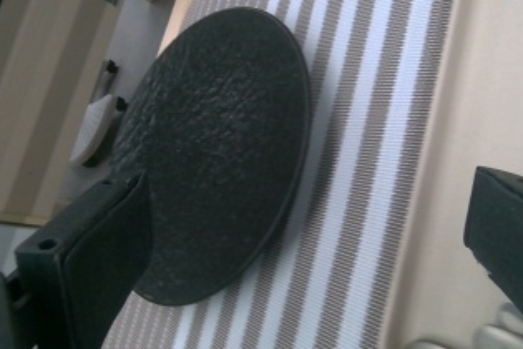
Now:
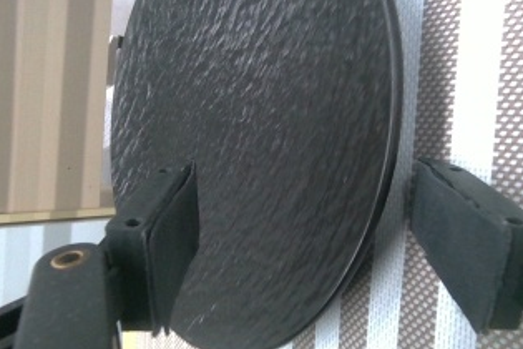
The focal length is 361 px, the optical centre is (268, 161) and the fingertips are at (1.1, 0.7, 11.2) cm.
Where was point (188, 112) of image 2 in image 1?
[180, 141]
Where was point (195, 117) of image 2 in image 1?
[185, 145]
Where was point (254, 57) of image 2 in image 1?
[234, 115]
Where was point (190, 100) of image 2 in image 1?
[183, 133]
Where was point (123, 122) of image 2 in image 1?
[126, 138]
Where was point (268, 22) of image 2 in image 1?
[247, 96]
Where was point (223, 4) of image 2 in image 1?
[221, 76]
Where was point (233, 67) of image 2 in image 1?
[219, 118]
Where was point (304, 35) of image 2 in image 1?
[266, 110]
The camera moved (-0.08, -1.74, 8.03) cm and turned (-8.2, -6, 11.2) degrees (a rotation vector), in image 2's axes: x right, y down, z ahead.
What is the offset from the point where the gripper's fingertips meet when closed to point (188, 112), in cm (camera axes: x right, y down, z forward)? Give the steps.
Same point in image 1: (180, 141)
Lens distortion: small
Without the rotation = (180, 141) rotated by (8.2, 6, -11.2) degrees = (211, 104)
Parallax in x = 211 - 188 = 23 px
Pixels from centre = 211 - 268 = -57 px
Depth = (focal length · move right - pixels from centre · move ahead) / parallax = (361 · (-0.08) - (-57) · 8.03) / 23 = (-28.88 - (-457.71)) / 23 = 428.83 / 23 = 18.6 cm
Right of the camera = (x - centre x) · depth / focal length = (188 - 268) · 18.6 / 361 = -4.1 cm
Down from the camera = (y - centre y) · depth / focal length = (112 - 161) · 18.6 / 361 = -2.5 cm
Offset = (right, down, depth) - fingertips = (-4.1, -2.5, 18.6) - (1.1, 0.7, 11.2) = (-5.2, -3.2, 7.4) cm
Would the fingertips close on that exact spot? no
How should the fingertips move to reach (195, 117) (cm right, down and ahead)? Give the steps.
Same point in image 1: (185, 145)
Lens distortion: small
Without the rotation = (185, 145) rotated by (8.2, 6, -11.2) degrees = (216, 106)
Parallax in x = 216 - 195 = 21 px
Pixels from centre = 216 - 268 = -52 px
Depth = (focal length · move right - pixels from centre · move ahead) / parallax = (361 · (-0.08) - (-52) · 8.03) / 21 = (-28.88 - (-417.56)) / 21 = 388.68 / 21 = 18.5 cm
Right of the camera = (x - centre x) · depth / focal length = (195 - 268) · 18.5 / 361 = -3.7 cm
Down from the camera = (y - centre y) · depth / focal length = (117 - 161) · 18.5 / 361 = -2.3 cm
Offset = (right, down, depth) - fingertips = (-3.7, -2.3, 18.5) - (1.1, 0.7, 11.2) = (-4.8, -3.0, 7.3) cm
Would the fingertips close on that exact spot? no
